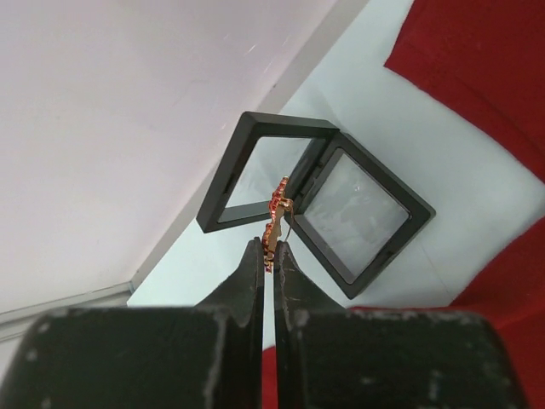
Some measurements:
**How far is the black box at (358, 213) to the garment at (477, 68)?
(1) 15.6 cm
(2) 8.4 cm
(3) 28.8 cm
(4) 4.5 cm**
2

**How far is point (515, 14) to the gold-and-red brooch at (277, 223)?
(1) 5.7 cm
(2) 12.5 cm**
2

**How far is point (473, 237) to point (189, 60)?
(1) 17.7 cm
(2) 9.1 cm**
1

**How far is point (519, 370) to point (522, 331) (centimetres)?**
1.7 cm

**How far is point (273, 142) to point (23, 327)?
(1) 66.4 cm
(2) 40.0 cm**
2

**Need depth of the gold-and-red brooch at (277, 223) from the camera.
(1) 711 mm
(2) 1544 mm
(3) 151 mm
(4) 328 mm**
3

